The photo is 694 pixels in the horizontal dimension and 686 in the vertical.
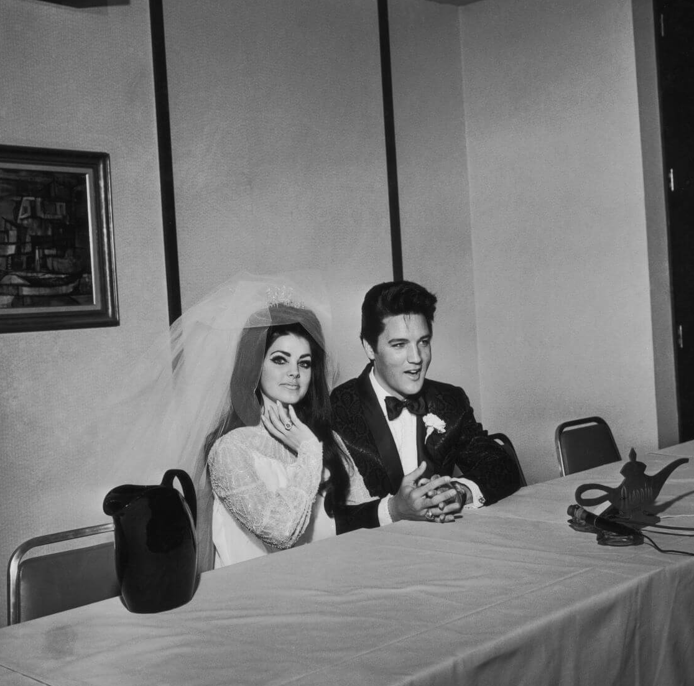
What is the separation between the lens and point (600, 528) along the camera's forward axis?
209 centimetres

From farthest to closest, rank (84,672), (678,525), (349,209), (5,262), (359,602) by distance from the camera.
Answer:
(349,209), (5,262), (678,525), (359,602), (84,672)

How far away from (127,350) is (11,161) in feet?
2.30

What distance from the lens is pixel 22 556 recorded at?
6.75 ft

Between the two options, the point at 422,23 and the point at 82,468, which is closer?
the point at 82,468

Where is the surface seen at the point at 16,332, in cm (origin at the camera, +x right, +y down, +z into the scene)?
(-101, -3, 277)

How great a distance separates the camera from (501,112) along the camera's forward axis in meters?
4.33

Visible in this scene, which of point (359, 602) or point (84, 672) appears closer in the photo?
point (84, 672)

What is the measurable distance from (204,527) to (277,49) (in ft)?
6.08

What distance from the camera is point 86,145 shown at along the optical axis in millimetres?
2936

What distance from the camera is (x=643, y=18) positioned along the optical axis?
12.9ft

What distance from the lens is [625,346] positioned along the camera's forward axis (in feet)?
13.3

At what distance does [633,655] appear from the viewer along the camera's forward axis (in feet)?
5.74

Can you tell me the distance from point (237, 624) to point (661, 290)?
2956 mm

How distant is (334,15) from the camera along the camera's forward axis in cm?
378

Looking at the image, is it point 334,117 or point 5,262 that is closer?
point 5,262

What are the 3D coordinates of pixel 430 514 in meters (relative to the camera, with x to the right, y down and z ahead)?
(0.23, 0.46, 2.46)

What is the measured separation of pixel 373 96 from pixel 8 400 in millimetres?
2077

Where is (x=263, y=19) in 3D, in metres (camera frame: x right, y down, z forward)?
(-0.32, -1.25, 3.50)

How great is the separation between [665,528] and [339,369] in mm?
1789

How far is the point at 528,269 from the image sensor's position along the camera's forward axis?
433 cm

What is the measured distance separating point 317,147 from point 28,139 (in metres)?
1.27

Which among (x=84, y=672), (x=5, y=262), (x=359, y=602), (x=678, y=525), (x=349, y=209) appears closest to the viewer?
(x=84, y=672)
